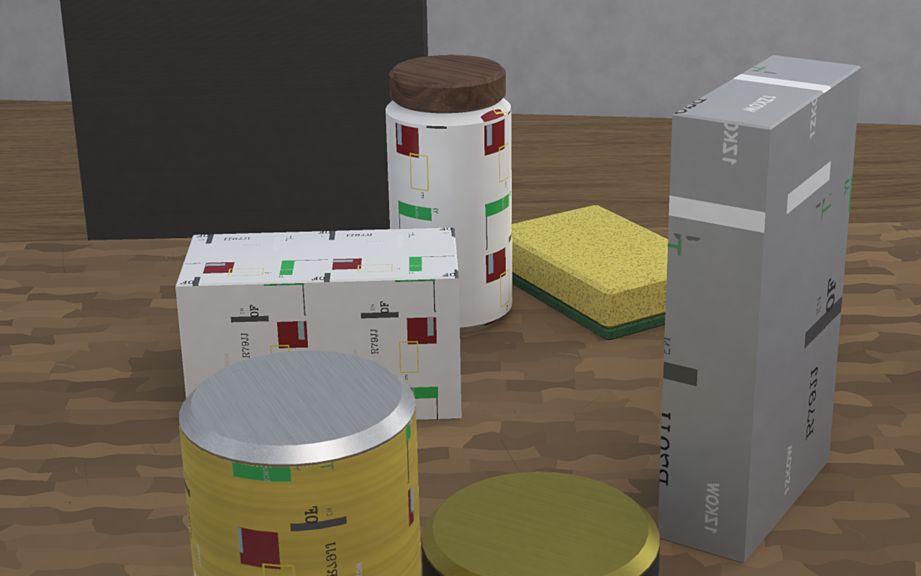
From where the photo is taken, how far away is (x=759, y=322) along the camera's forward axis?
56.1cm

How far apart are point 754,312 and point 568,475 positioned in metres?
0.095

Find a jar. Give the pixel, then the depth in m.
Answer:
(456, 171), 0.761 m

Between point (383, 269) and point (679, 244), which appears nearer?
point (679, 244)

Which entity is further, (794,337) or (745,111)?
(794,337)

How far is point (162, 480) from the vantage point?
2.188 ft

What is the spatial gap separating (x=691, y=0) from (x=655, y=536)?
3.466 m

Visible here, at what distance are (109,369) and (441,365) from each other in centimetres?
17.6

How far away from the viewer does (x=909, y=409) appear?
2.345 ft

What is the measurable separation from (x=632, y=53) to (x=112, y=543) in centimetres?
346.5

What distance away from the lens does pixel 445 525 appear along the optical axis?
56.3 cm

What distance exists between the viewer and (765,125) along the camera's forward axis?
0.535 m

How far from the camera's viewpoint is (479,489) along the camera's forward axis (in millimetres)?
586

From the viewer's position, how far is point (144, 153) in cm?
208.2

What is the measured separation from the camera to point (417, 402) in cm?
70.9

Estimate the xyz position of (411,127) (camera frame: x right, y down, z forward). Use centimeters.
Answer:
(-2.3, -7.7, 75.8)

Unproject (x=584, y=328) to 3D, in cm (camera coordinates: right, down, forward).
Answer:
(6.3, 2.1, 80.3)

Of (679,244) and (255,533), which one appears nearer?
(255,533)
